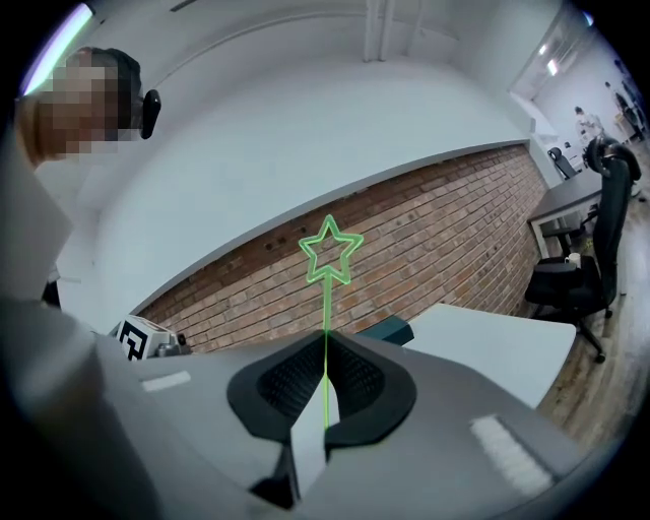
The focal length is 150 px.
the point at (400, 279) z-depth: 69.1 centimeters.
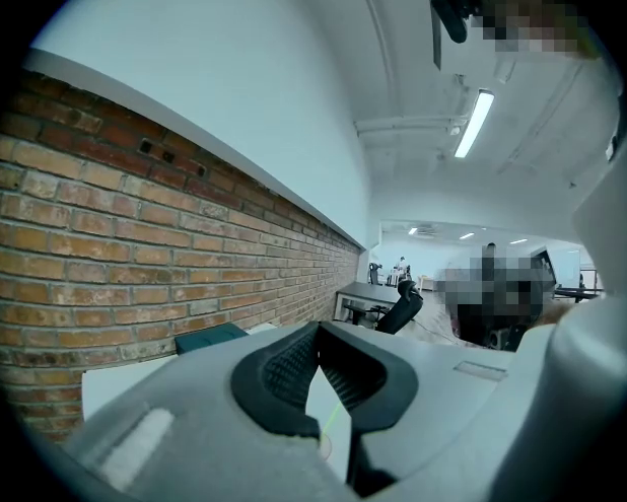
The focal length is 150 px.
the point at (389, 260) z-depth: 483.2 centimeters.
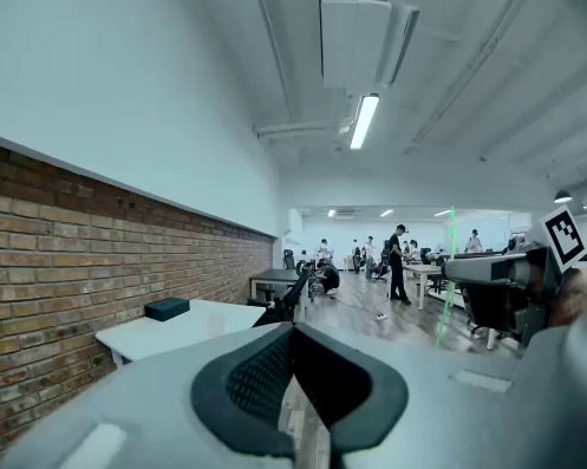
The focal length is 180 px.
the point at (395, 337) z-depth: 198.9 centimeters.
